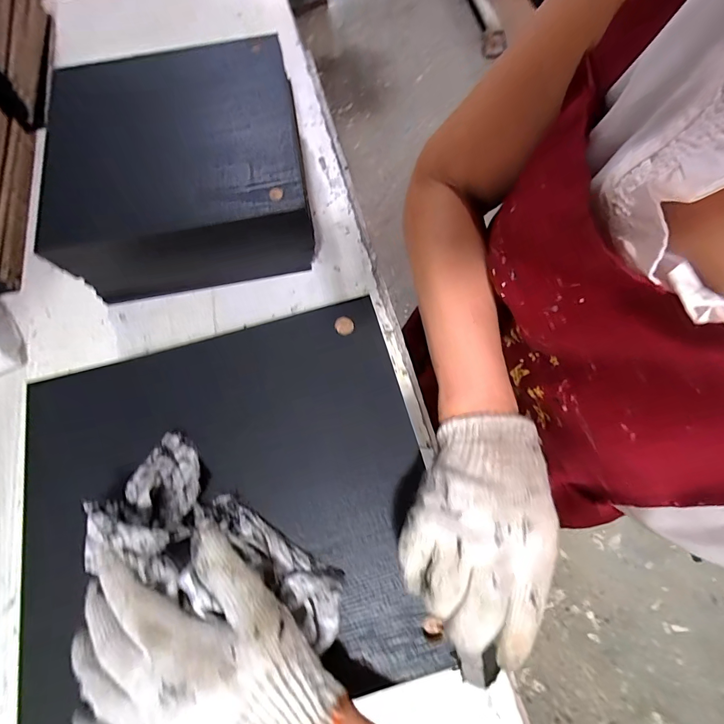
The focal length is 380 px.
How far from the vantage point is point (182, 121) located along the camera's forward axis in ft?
1.457

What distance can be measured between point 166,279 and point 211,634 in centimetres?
41.4

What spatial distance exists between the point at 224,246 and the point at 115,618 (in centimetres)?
35.4

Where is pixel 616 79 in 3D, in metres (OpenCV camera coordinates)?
(0.117, -0.129, 0.174)

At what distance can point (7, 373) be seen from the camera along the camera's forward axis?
488 mm

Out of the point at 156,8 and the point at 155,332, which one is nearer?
the point at 155,332

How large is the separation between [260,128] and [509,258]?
338mm

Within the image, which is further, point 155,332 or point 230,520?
point 155,332

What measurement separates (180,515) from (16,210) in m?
0.578

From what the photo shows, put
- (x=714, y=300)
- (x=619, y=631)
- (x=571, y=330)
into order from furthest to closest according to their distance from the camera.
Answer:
1. (x=619, y=631)
2. (x=571, y=330)
3. (x=714, y=300)

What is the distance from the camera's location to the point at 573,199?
0.619 ft

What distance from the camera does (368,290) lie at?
50.9 cm

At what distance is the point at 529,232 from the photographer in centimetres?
22.8

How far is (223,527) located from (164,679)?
8.2cm

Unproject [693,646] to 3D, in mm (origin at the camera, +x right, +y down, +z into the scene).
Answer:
(930, 797, 1061)

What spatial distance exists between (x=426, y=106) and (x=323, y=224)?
1561mm

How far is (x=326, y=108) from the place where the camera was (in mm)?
624

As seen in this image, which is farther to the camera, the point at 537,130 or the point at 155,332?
the point at 155,332

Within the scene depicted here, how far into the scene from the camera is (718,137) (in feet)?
0.458

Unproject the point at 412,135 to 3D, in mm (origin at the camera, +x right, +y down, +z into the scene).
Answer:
(221, -998, 1666)

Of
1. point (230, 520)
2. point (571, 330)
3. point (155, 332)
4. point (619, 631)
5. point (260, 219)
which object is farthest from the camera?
point (619, 631)

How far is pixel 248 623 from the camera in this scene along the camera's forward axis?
0.210 m

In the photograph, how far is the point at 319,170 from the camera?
0.573m
